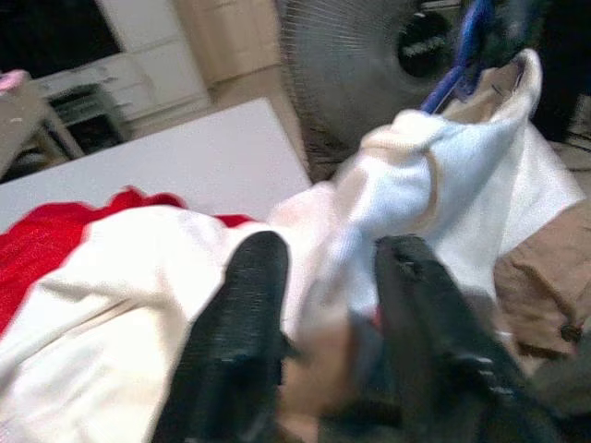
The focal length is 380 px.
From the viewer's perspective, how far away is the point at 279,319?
0.227ft

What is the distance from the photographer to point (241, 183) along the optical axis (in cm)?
49.9

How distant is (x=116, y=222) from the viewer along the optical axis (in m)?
0.242

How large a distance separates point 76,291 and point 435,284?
8.05 inches

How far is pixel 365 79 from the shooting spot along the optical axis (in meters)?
0.665

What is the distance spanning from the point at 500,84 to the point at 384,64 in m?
0.496

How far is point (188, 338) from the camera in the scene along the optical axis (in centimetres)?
6.5

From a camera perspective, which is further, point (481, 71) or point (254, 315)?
point (481, 71)

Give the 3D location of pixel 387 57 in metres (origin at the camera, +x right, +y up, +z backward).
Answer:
(0.154, 0.286, -0.648)

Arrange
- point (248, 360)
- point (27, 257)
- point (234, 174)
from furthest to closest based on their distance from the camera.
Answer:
point (234, 174)
point (27, 257)
point (248, 360)

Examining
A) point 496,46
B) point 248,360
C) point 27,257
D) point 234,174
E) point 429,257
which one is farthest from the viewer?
point 234,174

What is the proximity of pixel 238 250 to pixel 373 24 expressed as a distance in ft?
2.095

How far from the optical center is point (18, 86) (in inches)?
46.51

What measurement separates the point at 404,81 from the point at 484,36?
527 mm

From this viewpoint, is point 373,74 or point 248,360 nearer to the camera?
point 248,360

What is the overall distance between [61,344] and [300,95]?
1.974 feet

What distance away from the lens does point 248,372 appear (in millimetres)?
60

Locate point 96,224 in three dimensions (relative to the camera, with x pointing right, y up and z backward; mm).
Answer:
(-133, -2, -246)

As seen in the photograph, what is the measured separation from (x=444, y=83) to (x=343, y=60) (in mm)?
502

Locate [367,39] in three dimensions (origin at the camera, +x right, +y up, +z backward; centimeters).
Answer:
(11.6, 30.7, -62.6)

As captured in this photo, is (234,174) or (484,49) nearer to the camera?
(484,49)

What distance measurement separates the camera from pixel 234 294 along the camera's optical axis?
0.227 feet

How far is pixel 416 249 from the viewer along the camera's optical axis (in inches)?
3.34
